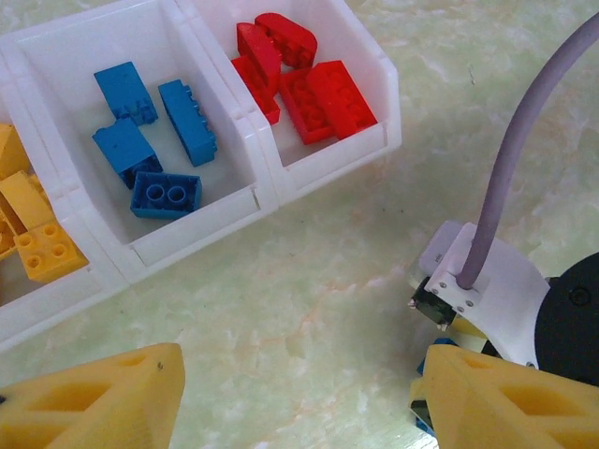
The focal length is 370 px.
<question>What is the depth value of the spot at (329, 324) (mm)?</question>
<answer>It's 291 millimeters away.</answer>
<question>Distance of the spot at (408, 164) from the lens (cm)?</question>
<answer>I'd say 34.4 centimeters.</answer>
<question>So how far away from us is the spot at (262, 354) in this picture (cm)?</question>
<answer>About 27.8 centimeters from the camera.</answer>
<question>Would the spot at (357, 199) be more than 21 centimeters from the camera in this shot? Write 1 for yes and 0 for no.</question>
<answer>1</answer>
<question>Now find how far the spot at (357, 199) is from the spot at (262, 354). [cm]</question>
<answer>~15.2 centimeters</answer>
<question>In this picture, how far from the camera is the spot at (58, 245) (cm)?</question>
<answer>Depth: 24.3 centimeters.</answer>
